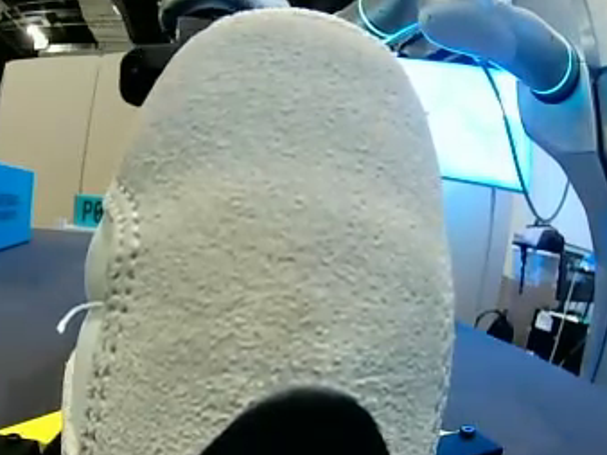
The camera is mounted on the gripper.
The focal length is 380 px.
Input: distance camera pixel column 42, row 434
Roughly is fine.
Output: approximately 7 cm
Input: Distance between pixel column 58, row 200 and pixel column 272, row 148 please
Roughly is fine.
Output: approximately 256 cm
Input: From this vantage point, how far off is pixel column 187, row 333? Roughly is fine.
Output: approximately 6 cm
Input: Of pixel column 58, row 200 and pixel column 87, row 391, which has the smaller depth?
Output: pixel column 87, row 391
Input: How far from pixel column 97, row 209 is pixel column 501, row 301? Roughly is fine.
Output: approximately 284 cm
